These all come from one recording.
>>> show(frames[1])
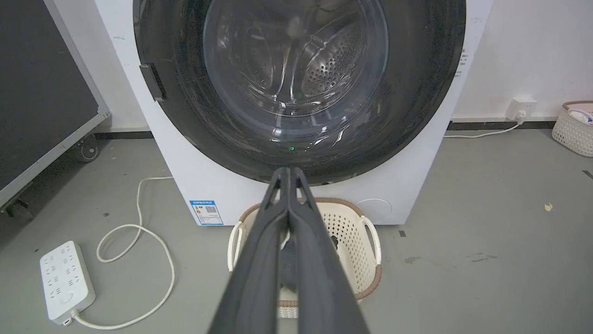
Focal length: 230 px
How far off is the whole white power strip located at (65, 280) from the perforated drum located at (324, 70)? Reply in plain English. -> Around 83.8 cm, point to point.
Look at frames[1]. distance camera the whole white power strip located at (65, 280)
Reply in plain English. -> About 56.4 cm from the camera.
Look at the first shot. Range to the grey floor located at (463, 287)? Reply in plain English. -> Depth: 52.8 cm.
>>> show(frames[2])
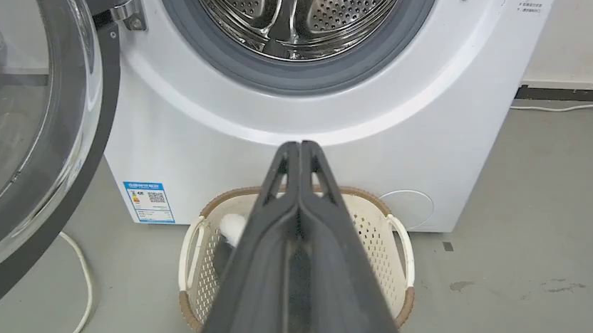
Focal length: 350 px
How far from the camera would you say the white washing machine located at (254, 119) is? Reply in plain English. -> It's 52.1 cm away.
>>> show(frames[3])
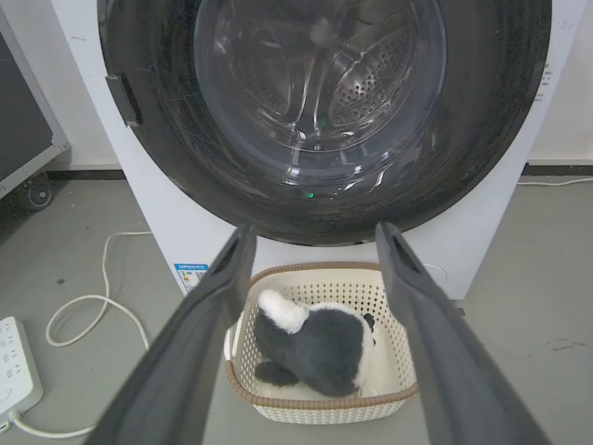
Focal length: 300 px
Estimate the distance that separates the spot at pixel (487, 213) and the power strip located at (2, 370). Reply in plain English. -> It comes to 94.3 cm.
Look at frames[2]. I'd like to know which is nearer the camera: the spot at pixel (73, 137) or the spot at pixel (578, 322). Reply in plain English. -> Going with the spot at pixel (73, 137).
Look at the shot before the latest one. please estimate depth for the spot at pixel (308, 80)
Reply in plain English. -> The camera is 47.7 cm from the spot at pixel (308, 80).
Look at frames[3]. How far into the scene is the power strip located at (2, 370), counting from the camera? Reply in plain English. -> Maybe 60.6 cm.
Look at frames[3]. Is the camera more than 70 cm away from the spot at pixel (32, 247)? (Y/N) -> Y
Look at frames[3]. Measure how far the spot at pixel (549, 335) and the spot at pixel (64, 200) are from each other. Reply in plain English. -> Just about 150.7 cm.
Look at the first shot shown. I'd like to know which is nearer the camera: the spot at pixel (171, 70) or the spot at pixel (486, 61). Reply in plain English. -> The spot at pixel (171, 70), by the look of it.
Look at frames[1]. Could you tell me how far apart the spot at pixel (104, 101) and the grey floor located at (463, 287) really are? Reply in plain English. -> 152.1 cm
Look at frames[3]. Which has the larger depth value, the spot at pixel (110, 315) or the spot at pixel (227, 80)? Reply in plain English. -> That would be the spot at pixel (110, 315).
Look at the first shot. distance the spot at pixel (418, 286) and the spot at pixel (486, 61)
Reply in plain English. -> It's about 89.5 cm.
